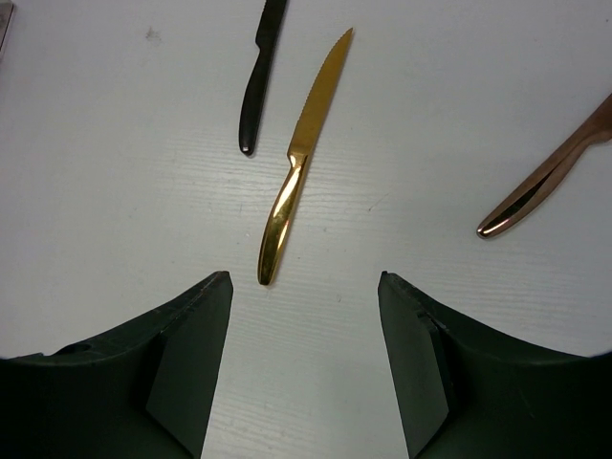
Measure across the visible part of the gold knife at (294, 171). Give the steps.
Real size ~ 20.1 cm
Endpoints: (259, 282), (336, 42)
Size in the image = sqrt((336 - 259)**2 + (282 - 42)**2) = 252 px
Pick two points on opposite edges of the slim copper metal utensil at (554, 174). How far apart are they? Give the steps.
Real size ~ 1.6 cm
Endpoints: (543, 164), (561, 181)
Size in the image = sqrt((561 - 543)**2 + (181 - 164)**2) = 25 px
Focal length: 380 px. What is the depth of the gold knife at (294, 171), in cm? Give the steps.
Distance = focal length * real size / size in the image = 380 * 20.1 / 252 = 30.3 cm
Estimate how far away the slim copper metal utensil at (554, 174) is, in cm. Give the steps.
Distance = focal length * real size / size in the image = 380 * 1.6 / 25 = 24.3 cm
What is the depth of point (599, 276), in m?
0.231
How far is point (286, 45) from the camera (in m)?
0.316
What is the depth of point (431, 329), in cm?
8.6
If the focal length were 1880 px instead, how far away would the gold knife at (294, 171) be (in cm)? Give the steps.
Distance = focal length * real size / size in the image = 1880 * 20.1 / 252 = 150.0 cm
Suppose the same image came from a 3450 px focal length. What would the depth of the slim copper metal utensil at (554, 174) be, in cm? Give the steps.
Distance = focal length * real size / size in the image = 3450 * 1.6 / 25 = 220.8 cm
